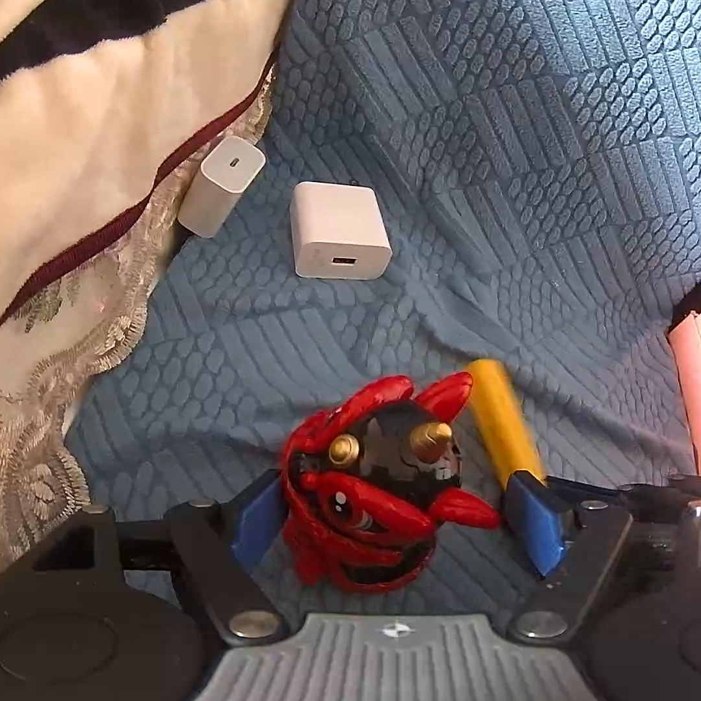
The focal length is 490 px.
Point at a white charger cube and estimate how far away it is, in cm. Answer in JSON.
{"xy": [340, 238], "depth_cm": 25.4}
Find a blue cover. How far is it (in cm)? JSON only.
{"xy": [564, 135], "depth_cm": 27.4}
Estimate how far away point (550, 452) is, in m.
0.262
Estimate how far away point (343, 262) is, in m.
0.263
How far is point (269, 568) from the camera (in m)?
0.182
